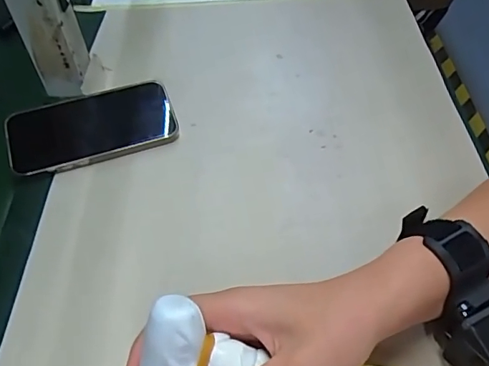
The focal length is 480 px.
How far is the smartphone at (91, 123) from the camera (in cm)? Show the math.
Edge pixels: (7, 149), (172, 109)
True span across the view ≈ 15.7 cm
Apparent span = sqrt((172 - 7)^2 + (149 - 109)^2) = 170 px
Distance = focal length * true span / apparent span = 480 * 15.7 / 170 = 44.3 cm
